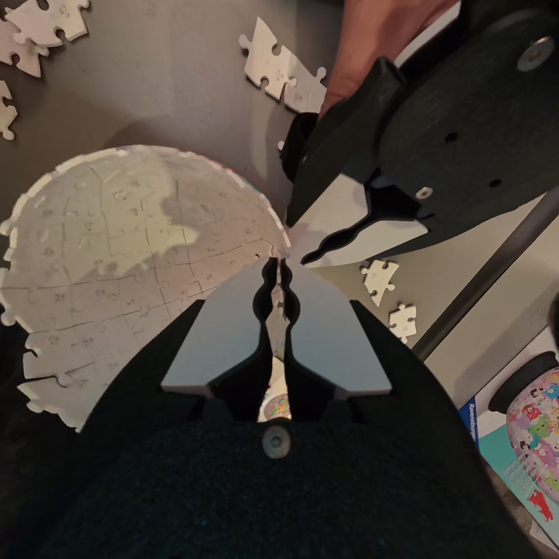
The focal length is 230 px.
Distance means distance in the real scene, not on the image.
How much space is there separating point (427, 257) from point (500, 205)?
114mm

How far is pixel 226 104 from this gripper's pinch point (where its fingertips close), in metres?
0.110

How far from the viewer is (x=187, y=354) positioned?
2.83 inches

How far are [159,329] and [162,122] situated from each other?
140 millimetres

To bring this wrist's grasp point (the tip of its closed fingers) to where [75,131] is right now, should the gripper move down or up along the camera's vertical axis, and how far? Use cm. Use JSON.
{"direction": "up", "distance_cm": 8.6}

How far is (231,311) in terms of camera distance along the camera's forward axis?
89 mm

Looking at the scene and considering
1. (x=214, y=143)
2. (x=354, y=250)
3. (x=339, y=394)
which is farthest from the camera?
(x=214, y=143)

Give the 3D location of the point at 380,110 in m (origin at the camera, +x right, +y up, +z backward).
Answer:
(0.031, 0.052, -0.073)

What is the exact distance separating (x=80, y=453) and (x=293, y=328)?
0.061 meters

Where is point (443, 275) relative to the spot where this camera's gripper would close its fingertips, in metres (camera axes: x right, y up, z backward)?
(0.147, -0.007, -0.067)

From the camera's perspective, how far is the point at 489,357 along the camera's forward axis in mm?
248

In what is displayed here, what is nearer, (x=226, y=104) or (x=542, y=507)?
(x=226, y=104)

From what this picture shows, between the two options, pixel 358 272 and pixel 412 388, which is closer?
pixel 412 388

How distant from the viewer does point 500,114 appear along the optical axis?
0.218ft

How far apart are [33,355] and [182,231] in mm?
103

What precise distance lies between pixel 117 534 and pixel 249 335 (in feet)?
0.161

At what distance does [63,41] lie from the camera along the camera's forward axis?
13.7 cm

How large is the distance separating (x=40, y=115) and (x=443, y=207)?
23.7 centimetres

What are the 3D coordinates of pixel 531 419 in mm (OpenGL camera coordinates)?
(234, -130, -218)

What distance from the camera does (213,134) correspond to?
16.0 cm

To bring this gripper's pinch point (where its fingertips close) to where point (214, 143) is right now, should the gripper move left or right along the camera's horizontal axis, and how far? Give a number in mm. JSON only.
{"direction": "left", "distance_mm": 44}

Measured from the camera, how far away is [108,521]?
39 mm

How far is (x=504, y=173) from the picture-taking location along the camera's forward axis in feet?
0.270

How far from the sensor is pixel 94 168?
10.1cm

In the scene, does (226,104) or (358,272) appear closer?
(226,104)

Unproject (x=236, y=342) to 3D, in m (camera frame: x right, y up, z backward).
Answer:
(-0.014, -0.020, -0.076)

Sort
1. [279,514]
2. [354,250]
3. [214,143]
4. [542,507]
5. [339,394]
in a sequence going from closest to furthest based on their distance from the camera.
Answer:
1. [279,514]
2. [339,394]
3. [354,250]
4. [214,143]
5. [542,507]
